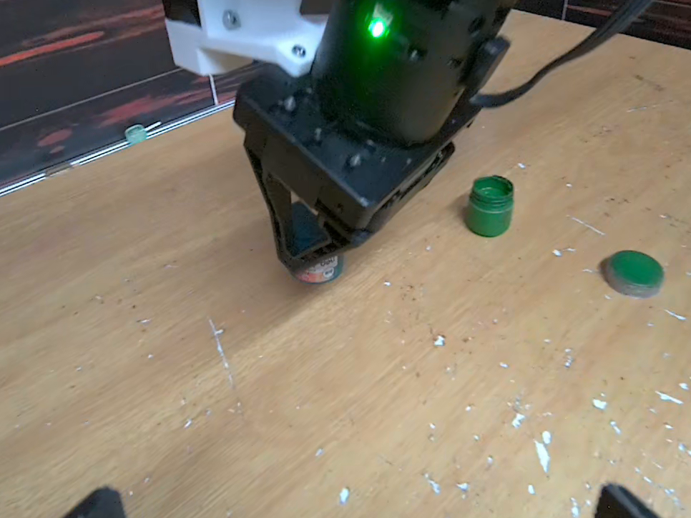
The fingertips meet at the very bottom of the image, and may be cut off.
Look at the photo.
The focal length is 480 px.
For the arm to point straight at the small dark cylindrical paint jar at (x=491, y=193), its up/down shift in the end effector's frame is 4.8 cm down.
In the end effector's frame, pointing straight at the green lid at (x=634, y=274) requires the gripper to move down.
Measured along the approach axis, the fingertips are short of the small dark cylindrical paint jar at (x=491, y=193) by 27.1 cm.
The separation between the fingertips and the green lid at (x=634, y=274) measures 28.8 cm.
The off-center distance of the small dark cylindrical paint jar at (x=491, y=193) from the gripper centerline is 10.7 cm right.
